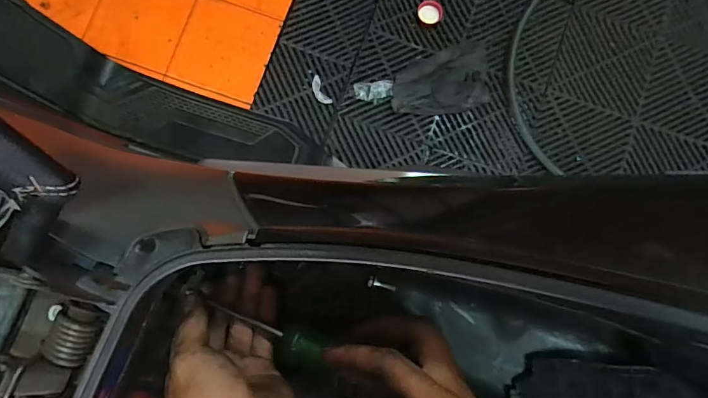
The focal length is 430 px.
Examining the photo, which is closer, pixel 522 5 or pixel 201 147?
pixel 201 147

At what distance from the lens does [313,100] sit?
944 mm

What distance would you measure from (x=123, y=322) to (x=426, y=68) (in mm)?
822

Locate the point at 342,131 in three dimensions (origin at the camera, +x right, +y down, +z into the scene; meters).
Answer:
(-0.024, -0.144, 0.926)

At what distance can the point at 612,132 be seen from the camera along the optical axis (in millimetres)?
935

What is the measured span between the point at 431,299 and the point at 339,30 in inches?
30.03

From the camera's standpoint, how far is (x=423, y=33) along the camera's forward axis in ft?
3.138

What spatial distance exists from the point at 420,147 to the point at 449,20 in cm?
29.9

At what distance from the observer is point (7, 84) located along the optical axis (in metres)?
0.562

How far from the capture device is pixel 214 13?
0.973 m

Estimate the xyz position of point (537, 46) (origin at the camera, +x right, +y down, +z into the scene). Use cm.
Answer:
(40.9, -34.0, 94.9)

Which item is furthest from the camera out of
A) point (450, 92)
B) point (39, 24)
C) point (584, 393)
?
point (450, 92)

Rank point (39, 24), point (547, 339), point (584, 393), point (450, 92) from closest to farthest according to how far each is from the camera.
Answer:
point (584, 393), point (547, 339), point (39, 24), point (450, 92)

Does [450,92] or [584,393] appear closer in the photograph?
[584,393]

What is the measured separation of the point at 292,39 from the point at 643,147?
803 mm

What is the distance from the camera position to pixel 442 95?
0.902 meters

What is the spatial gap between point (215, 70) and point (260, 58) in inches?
3.99

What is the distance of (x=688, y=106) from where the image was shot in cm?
93.5

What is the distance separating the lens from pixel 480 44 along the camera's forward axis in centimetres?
94.7

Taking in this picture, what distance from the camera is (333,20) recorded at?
0.972 m

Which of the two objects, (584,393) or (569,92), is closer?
(584,393)

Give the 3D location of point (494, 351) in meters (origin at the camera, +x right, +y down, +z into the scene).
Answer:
(0.117, 0.126, 0.360)

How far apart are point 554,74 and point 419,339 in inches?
33.86
